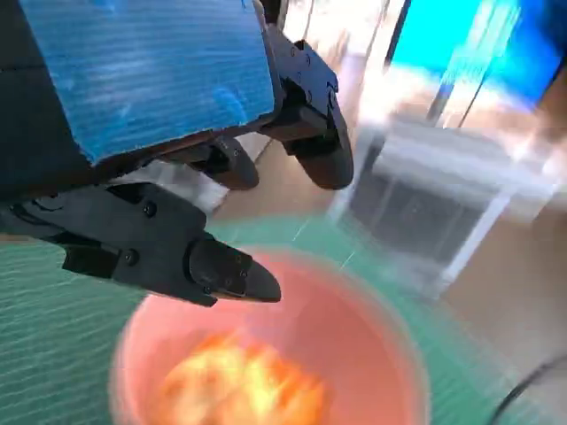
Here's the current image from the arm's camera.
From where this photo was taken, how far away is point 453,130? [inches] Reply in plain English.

42 inches.

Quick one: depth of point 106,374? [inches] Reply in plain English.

I'd say 11 inches.

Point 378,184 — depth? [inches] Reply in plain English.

Depth: 43 inches.

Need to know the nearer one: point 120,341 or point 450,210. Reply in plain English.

It's point 120,341.

